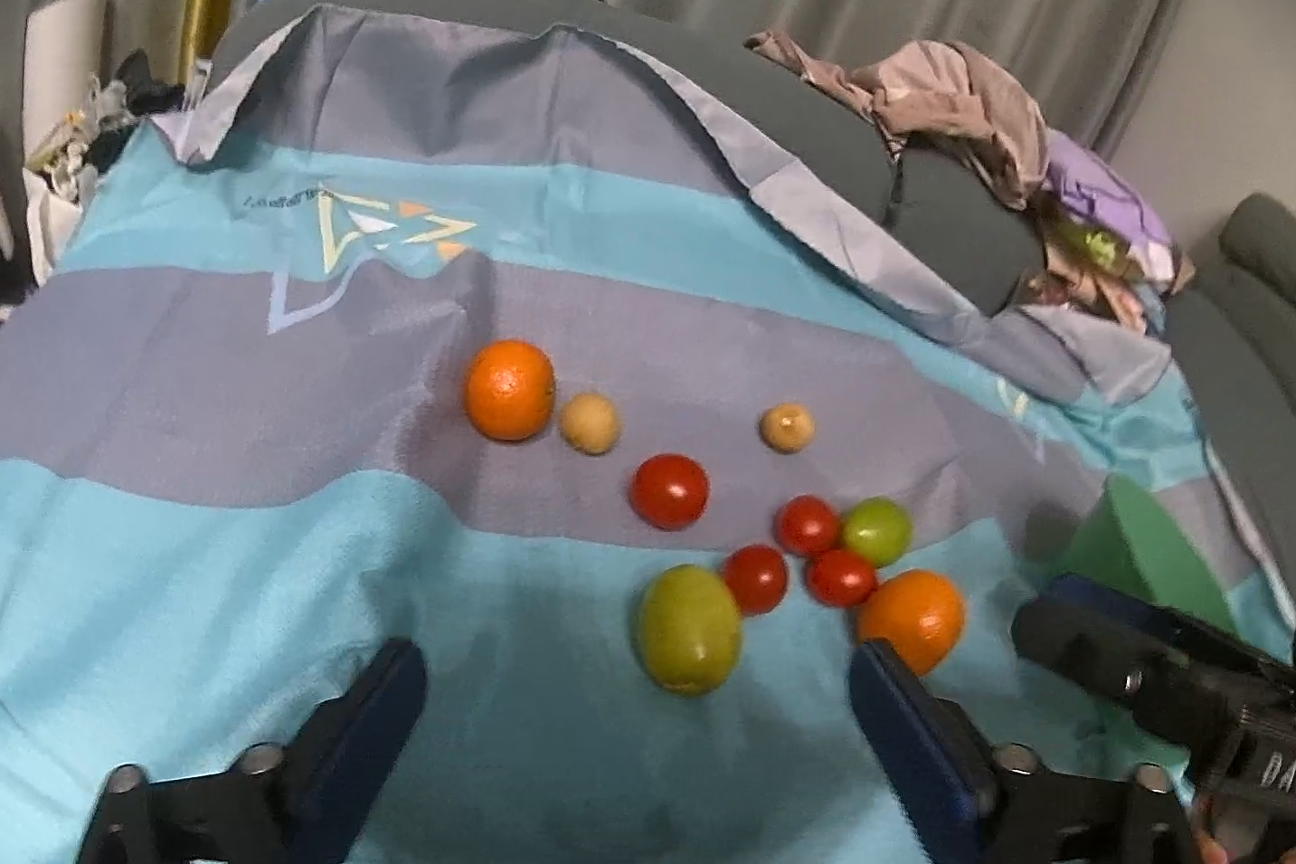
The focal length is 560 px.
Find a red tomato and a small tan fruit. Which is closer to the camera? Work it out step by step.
Red tomato: pixel (755, 579), depth ≈ 20.1 cm
Small tan fruit: pixel (590, 423), depth ≈ 23.1 cm
Comparison: 20.1 < 23.1
Closer: red tomato
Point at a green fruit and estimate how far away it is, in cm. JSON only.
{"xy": [689, 629], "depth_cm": 16.9}
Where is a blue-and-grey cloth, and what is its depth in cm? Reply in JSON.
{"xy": [192, 555], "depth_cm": 15.0}
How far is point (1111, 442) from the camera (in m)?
0.520
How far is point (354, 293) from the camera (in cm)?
25.6
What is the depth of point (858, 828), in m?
0.140
